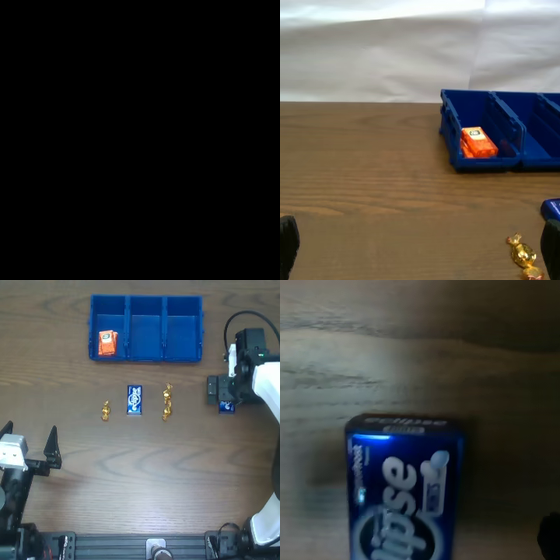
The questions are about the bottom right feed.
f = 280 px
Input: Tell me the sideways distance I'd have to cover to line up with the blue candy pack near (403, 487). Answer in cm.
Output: 0.3 centimeters to the left
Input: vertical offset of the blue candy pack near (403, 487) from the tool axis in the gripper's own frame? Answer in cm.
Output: 1.2 centimeters up
